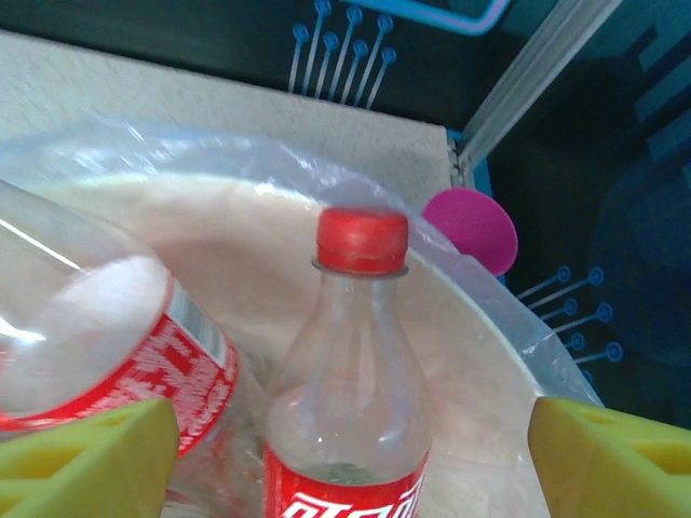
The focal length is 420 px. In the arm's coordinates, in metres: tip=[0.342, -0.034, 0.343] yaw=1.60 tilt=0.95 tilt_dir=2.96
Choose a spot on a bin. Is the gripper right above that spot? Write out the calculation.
Bin: pixel (248, 243)
Going straight down, the gripper lands at: (312, 436)
Error right in the picture ≈ -0.027 m
Error up in the picture ≈ 0.075 m
Picture right, in the arm's axes = (cos(yaw), sin(yaw)) = (cos(1.60), sin(1.60)) = (-0.029, 1.000)
Picture up, in the arm's axes = (-sin(yaw), cos(yaw)) = (-1.000, -0.029)
Move = error right × picture right + error up × picture up = -0.027 × (-0.029, 1.000) + 0.075 × (-1.000, -0.029) = (-0.074, -0.029) m
Target = tip + move = (0.342, -0.034) + (-0.074, -0.029) = (0.268, -0.063) m
Distance to move = √((-0.074)² + (-0.029)²) = 0.079 m
Lined up (within 0.02 m)? 0.079 ≥ 0.02, so no
